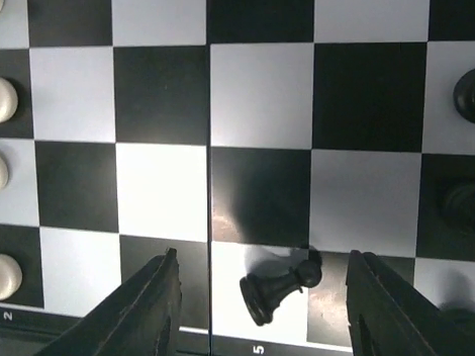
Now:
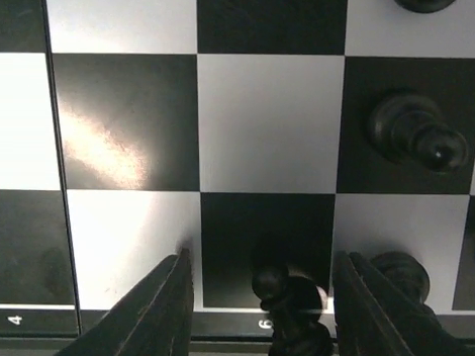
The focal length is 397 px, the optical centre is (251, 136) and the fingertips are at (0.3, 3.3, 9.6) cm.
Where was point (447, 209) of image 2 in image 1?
out of view
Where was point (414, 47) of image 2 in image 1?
out of view
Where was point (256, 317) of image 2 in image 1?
[349, 355]
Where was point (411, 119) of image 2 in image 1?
out of view
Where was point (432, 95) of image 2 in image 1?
out of view
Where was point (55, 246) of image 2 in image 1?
[199, 283]
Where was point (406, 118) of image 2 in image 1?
[472, 203]
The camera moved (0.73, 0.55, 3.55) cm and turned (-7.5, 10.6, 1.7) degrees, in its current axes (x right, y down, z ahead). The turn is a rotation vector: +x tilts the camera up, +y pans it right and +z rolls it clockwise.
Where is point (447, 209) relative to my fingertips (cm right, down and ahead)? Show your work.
In image 1: out of view, so can't triangulate
Depth ~ 9.3 cm
Right of the camera = (x - centre x) * depth / focal length = (447 - 251) * 9.3 / 397 = 4.6 cm
Down from the camera = (y - centre y) * depth / focal length = (209 - 136) * 9.3 / 397 = 1.7 cm
From the fingertips = (right, down, depth) - fingertips = (4.6, 1.7, 9.3) - (0.3, 3.3, 9.6) = (4.3, -1.6, -0.3) cm
Between the fingers? maybe
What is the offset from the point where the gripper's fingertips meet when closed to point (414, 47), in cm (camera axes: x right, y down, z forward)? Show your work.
In image 1: out of view, so can't triangulate
Depth ~ 8.4 cm
Right of the camera = (x - centre x) * depth / focal length = (414 - 251) * 8.4 / 397 = 3.4 cm
Down from the camera = (y - centre y) * depth / focal length = (47 - 136) * 8.4 / 397 = -1.9 cm
From the fingertips = (right, down, depth) - fingertips = (3.4, -1.9, 8.4) - (0.3, 3.3, 9.6) = (3.1, -5.2, -1.2) cm
Between the fingers? no
